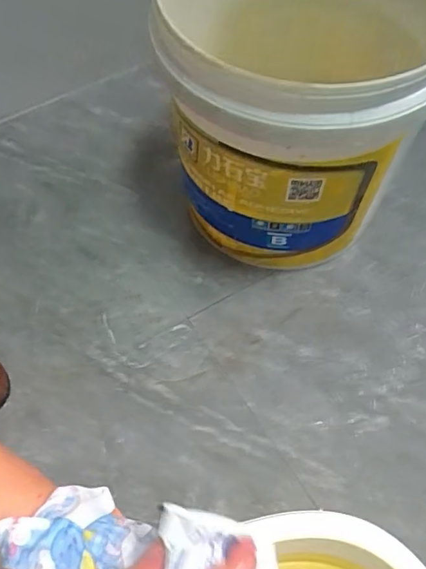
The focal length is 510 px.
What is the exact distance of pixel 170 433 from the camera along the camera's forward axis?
0.48m

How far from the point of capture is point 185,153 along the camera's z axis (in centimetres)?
51.1

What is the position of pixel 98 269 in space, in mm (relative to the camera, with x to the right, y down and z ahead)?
(-132, -15, 589)

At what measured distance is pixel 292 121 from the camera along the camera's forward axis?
0.39 meters

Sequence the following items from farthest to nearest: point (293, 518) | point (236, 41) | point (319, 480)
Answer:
point (236, 41)
point (319, 480)
point (293, 518)

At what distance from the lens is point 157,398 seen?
0.50 m

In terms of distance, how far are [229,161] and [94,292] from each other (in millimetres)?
215

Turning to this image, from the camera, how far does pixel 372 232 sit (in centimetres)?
61.1

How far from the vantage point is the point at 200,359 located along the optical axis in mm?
530

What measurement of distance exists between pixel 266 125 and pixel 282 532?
0.30m

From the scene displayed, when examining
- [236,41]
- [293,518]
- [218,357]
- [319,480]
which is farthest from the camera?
[236,41]

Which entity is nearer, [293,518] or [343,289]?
[293,518]

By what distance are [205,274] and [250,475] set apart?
0.741 ft

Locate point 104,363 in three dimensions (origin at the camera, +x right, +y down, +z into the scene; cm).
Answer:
(-11.3, 8.3, 52.4)

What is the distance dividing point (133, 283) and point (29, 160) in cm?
23.8

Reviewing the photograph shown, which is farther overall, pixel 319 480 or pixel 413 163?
pixel 413 163

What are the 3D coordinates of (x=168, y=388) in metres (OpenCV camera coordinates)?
(-0.045, 0.107, 0.510)

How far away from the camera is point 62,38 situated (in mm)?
739

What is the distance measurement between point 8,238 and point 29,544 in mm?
428

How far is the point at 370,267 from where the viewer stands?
0.58 metres

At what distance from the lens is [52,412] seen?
19.53 inches

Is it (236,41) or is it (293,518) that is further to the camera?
(236,41)

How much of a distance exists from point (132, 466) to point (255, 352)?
0.558 feet
